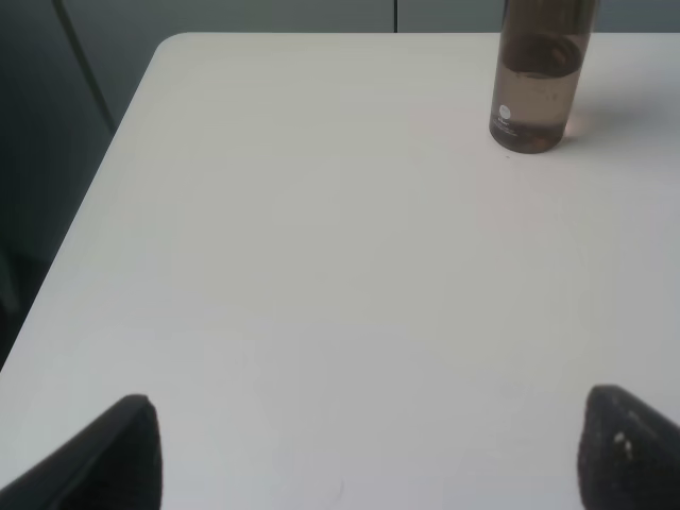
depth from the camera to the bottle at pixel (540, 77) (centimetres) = 48.1
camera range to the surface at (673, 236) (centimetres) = 47.8
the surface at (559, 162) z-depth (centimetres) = 53.4
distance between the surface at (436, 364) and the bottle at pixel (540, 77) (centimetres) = 22.9
